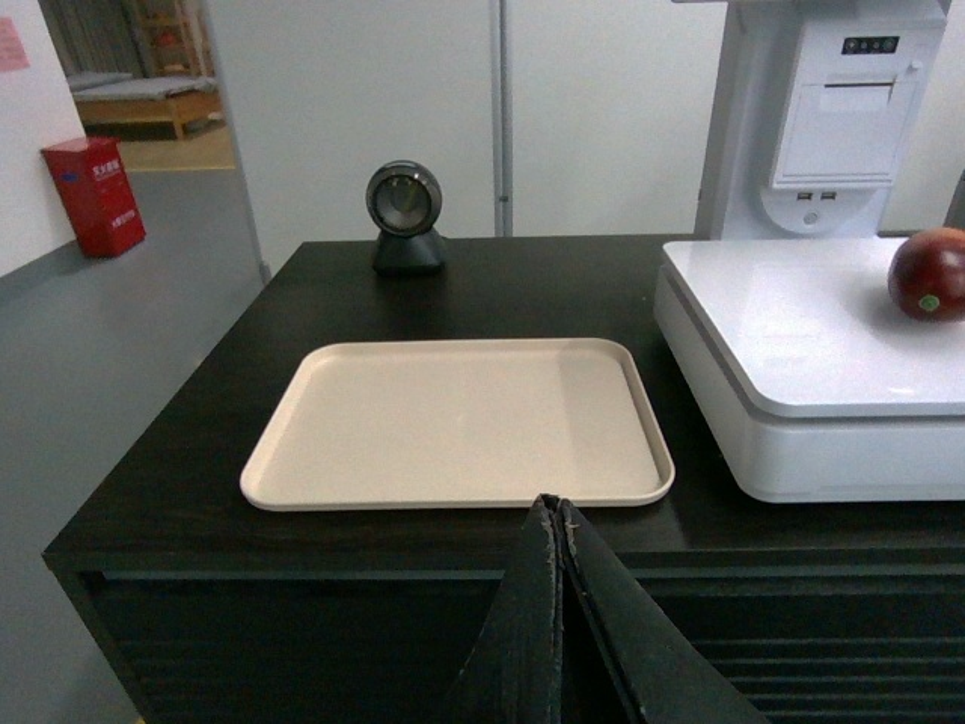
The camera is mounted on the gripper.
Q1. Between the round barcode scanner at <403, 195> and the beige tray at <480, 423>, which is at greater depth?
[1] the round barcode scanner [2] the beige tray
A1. 1

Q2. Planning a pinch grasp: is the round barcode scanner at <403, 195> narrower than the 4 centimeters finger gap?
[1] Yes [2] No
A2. 2

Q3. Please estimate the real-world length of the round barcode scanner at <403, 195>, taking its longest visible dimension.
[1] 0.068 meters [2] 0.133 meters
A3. 2

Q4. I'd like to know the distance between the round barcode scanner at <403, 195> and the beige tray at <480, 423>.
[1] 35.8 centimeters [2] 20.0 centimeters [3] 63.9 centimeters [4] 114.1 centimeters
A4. 1

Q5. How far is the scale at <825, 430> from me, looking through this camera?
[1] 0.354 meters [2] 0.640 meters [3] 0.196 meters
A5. 1

